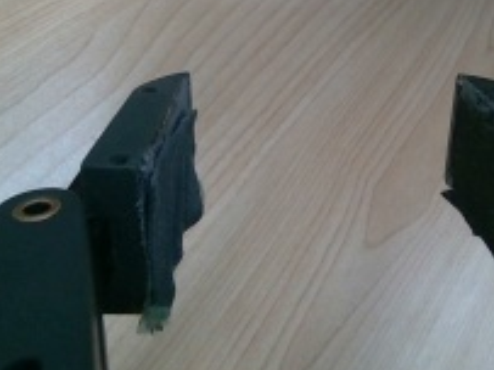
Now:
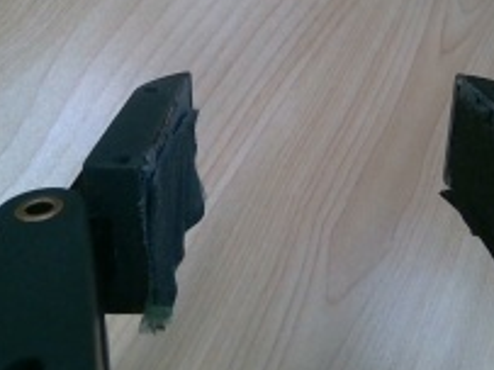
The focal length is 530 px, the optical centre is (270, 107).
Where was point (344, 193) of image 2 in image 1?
[388, 155]
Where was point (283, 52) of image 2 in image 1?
[345, 26]
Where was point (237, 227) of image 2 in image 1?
[291, 168]
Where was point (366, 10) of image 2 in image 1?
[422, 2]
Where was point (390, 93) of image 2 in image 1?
[438, 76]
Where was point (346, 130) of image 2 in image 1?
[395, 101]
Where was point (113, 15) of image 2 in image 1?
out of view
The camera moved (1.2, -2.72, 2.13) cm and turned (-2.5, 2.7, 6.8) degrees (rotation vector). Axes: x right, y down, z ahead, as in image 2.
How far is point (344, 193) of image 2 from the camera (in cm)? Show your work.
In image 1: (388, 155)
Lens distortion: small
Corrected for the turn = (388, 155) rotated by (2.5, -2.7, -6.8) degrees = (365, 119)
Shift in y = 119 - 193 = -74 px
Pixels from centre = 119 - 107 = 12 px
Depth = (focal length * move down - pixels from centre * move ahead) / shift = (530 * (-2.72) - 12 * 2.13) / (-74) = (-1441.6 - 25.56) / (-74) = -1467.16 / (-74) = 19.8 cm
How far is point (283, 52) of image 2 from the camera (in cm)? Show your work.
In image 1: (345, 26)
Lens distortion: small
Corrected for the turn = (345, 26) rotated by (2.5, -2.7, -6.8) degrees = (309, -4)
Shift in y = -4 - 52 = -56 px
Pixels from centre = -4 - 107 = -111 px
Depth = (focal length * move down - pixels from centre * move ahead) / shift = (530 * (-2.72) - (-111) * 2.13) / (-56) = (-1441.6 - (-236.43)) / (-56) = -1205.17 / (-56) = 21.5 cm
